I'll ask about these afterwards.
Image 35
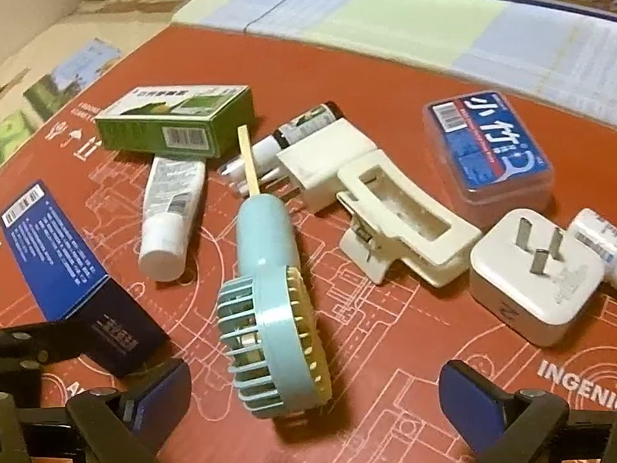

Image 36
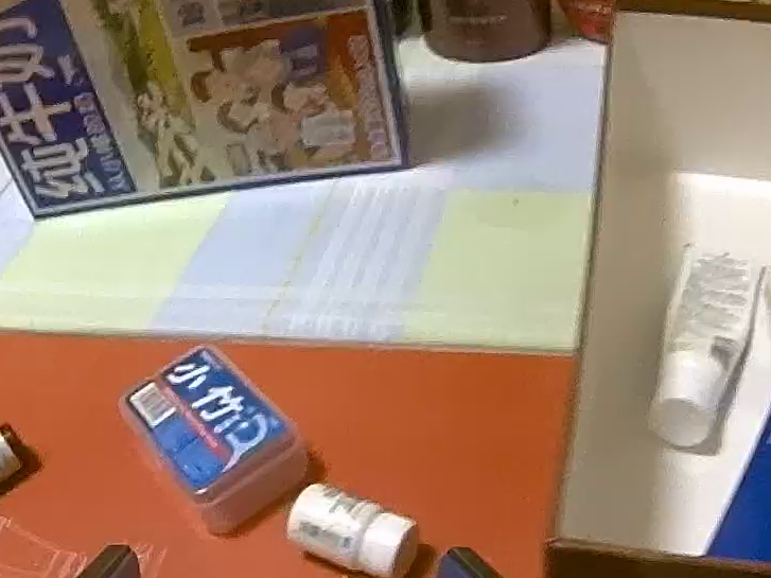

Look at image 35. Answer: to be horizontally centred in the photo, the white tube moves right.
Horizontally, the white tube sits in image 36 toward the right.
